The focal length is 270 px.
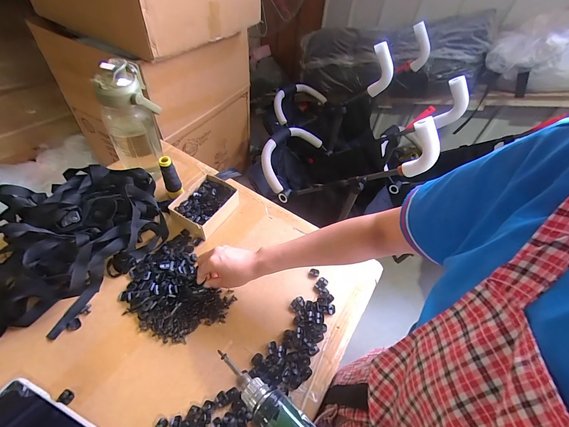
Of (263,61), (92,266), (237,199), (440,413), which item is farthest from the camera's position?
(263,61)

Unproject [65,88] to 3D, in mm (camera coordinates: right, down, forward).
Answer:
(-905, -516, 1126)

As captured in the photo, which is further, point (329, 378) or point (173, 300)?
point (173, 300)

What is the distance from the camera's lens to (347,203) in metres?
1.05

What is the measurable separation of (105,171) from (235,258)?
1.148ft

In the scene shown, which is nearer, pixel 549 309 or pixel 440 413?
pixel 549 309

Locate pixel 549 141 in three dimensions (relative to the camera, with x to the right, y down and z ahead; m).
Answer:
(0.193, -0.053, 0.199)

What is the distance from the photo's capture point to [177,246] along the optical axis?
1.881 ft

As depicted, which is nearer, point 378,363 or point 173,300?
point 378,363

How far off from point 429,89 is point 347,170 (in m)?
0.61

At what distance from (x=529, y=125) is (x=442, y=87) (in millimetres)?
592

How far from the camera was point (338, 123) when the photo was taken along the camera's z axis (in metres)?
1.37

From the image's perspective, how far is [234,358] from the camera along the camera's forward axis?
44.6 cm

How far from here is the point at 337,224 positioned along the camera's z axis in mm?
461

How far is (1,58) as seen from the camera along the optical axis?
112.5 centimetres

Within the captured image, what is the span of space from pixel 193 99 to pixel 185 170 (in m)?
0.59

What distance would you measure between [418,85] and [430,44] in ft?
0.60

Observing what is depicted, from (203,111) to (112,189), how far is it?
79.5 cm

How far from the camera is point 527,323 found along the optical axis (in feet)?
0.53

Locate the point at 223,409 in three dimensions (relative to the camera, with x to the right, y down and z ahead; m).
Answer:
(-0.090, 0.287, 0.399)

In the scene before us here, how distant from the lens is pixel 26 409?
0.37 meters

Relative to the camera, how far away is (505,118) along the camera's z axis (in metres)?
1.58

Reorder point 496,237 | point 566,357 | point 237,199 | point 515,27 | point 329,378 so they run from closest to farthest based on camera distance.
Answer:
point 566,357
point 496,237
point 329,378
point 237,199
point 515,27
